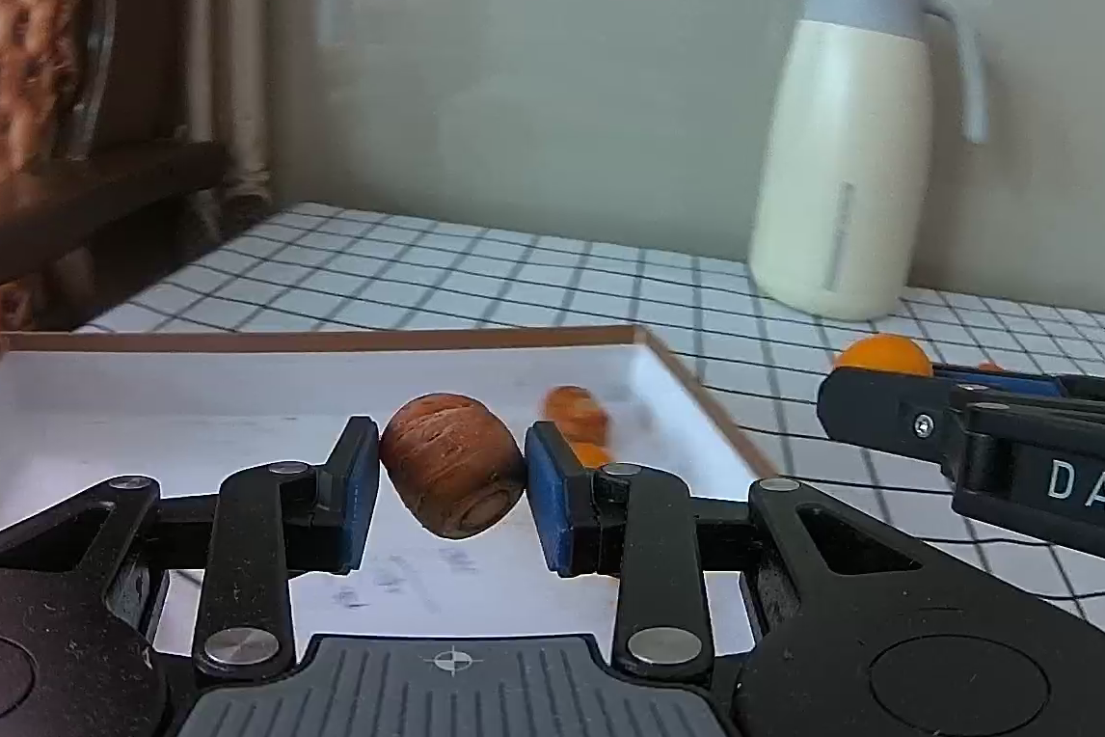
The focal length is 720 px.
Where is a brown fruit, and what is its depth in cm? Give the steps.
Location: (575, 400)
Edges: (550, 390), (606, 440)
Apparent size = √((606 - 550)² + (440 - 390)²) = 75 px
True size ≈ 3.5 cm
Depth = focal length × true size / apparent size = 720 × 3.5 / 75 = 33.6 cm
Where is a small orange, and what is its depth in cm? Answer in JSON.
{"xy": [890, 353], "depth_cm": 16.2}
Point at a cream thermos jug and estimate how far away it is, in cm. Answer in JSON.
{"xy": [848, 152], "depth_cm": 44.8}
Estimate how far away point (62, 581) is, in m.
0.07
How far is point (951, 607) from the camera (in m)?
0.06
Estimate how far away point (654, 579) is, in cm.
7.2
